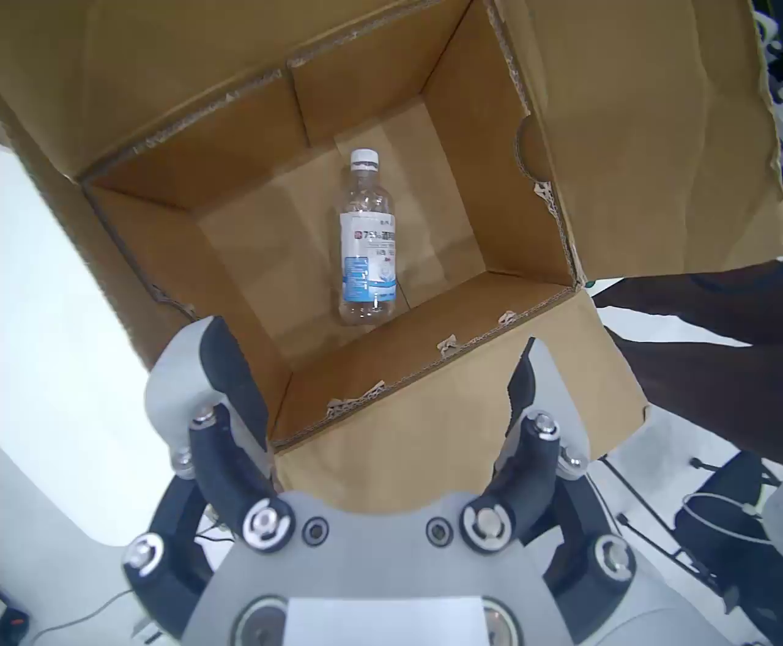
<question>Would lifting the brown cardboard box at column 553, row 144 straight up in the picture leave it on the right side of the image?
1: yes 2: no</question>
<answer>1: yes</answer>
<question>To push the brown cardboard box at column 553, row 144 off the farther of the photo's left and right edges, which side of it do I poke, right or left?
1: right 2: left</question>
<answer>1: right</answer>
